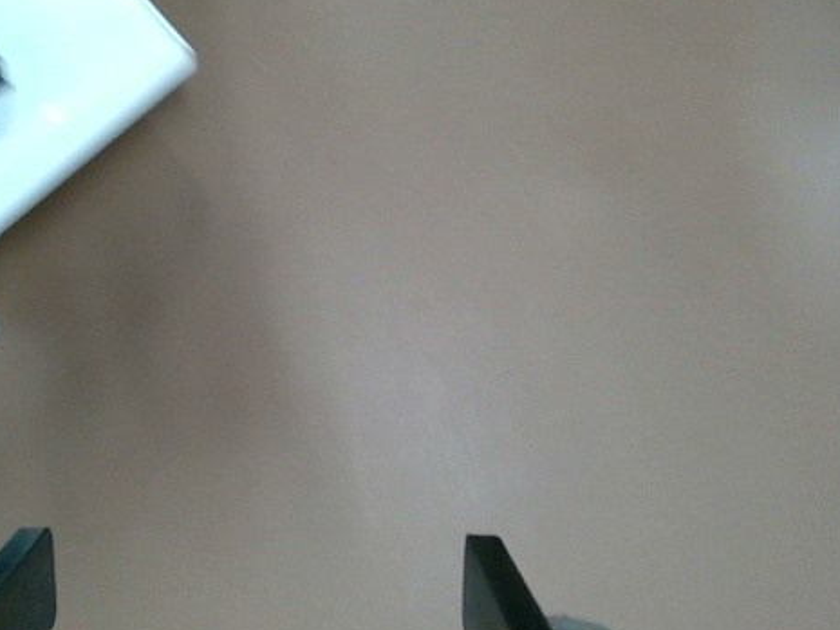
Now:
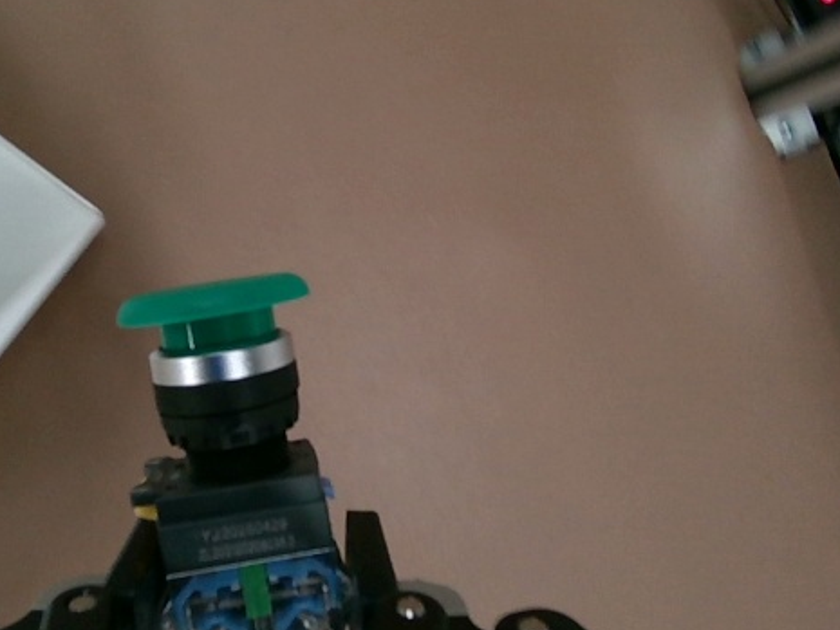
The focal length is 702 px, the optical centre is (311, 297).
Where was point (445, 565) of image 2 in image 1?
[463, 506]
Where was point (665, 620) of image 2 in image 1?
[693, 628]
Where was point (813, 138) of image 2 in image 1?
out of view
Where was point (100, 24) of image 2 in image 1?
out of view
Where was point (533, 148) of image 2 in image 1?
[640, 99]
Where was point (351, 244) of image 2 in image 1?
[431, 158]
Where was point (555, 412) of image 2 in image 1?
[612, 374]
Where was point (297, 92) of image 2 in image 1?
[407, 2]
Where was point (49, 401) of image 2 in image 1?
[107, 249]
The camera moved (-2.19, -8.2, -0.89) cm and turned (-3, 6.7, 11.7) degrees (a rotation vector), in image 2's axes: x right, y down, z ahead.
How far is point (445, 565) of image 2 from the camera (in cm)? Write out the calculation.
Match in image 1: (463, 506)
Lens distortion: small
Without the rotation = (463, 506) rotated by (3, -6.7, -11.7) degrees = (412, 437)
Parallax in y = 437 - 565 = -128 px
Pixels from centre = 437 - 297 = 140 px
Depth = (focal length * move down - pixels from centre * move ahead) / parallax = (702 * (-8.2) - 140 * (-0.89)) / (-128) = (-5756.4 - (-124.6)) / (-128) = -5631.8 / (-128) = 44.0 cm
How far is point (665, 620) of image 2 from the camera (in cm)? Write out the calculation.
Match in image 1: (693, 628)
Lens distortion: small
Without the rotation = (693, 628) rotated by (3, -6.7, -11.7) degrees = (637, 498)
Parallax in y = 498 - 620 = -122 px
Pixels from centre = 498 - 297 = 201 px
Depth = (focal length * move down - pixels from centre * move ahead) / parallax = (702 * (-8.2) - 201 * (-0.89)) / (-122) = (-5756.4 - (-178.89)) / (-122) = -5577.51 / (-122) = 45.7 cm
